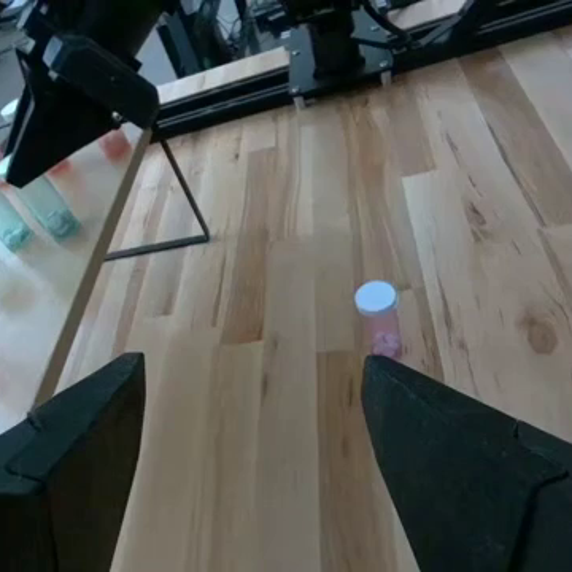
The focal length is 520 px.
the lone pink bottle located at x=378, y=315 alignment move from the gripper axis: 0.096 meters right, 0.076 meters down.
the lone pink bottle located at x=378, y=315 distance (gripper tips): 0.250 meters.
